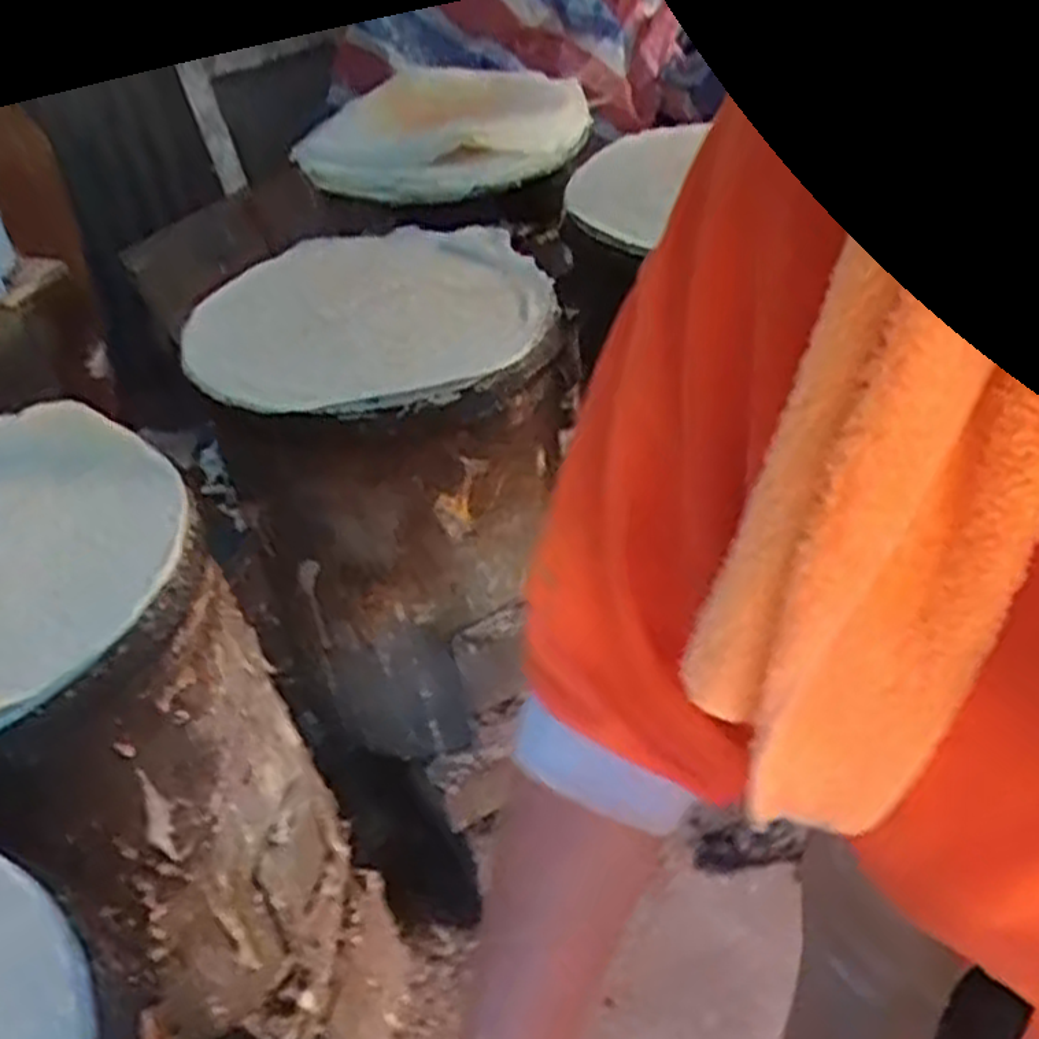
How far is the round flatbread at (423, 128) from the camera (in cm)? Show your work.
Edge pixels: (303, 137), (588, 135)
Actual span ≈ 35.5 cm
Span in pixels = sqrt((588 - 303)^2 + (137 - 135)^2) = 285 px
Focal length ≈ 1010 px
Distance = focal length * actual span / span in pixels = 1010 * 35.5 / 285 = 125.8 cm
